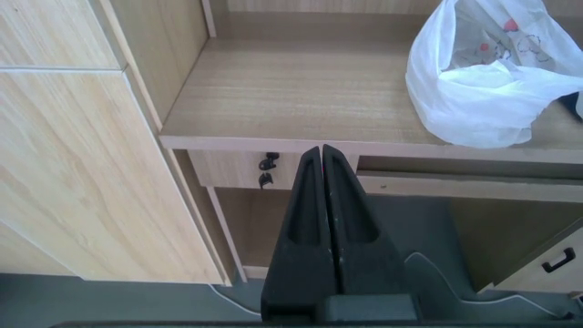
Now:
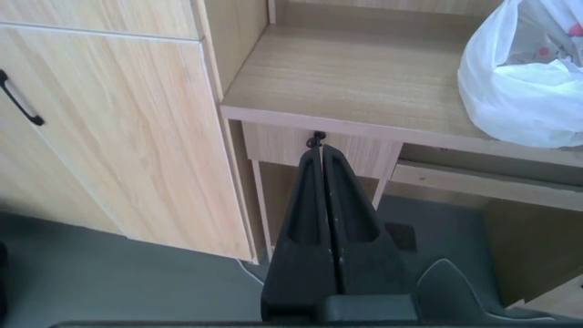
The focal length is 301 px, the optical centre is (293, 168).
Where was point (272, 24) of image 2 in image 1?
[213, 37]
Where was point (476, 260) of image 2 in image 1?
[446, 249]
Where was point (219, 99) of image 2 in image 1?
[158, 129]
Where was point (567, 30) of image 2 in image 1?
[502, 26]
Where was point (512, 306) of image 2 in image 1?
[483, 290]
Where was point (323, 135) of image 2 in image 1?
[276, 155]
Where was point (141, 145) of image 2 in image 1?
[78, 184]
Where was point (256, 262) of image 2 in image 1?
[229, 284]
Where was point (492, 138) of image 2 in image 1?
[445, 143]
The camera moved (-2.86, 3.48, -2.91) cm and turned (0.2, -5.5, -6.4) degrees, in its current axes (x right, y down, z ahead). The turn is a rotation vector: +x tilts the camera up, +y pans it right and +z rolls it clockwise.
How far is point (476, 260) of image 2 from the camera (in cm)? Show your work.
Same point in image 1: (446, 249)
Lens distortion: small
With the camera's turn undone = (446, 249) rotated by (-0.2, 5.5, 6.4) degrees = (474, 274)
Parallax in y = 274 - 260 = 14 px
Pixels from centre = 274 - 168 = 106 px
Depth = (focal length * move down - pixels from centre * move ahead) / parallax = (301 * 3.48 - 106 * (-2.91)) / 14 = (1047.48 - (-308.46)) / 14 = 1355.94 / 14 = 96.9 cm
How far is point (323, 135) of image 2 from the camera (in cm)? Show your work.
Same point in image 1: (276, 155)
Lens distortion: small
With the camera's turn undone = (276, 155) rotated by (-0.2, 5.5, 6.4) degrees = (306, 156)
Parallax in y = 156 - 135 = 21 px
Pixels from centre = 156 - 168 = -12 px
Depth = (focal length * move down - pixels from centre * move ahead) / parallax = (301 * 3.48 - (-12) * (-2.91)) / 21 = (1047.48 - 34.92) / 21 = 1012.56 / 21 = 48.2 cm
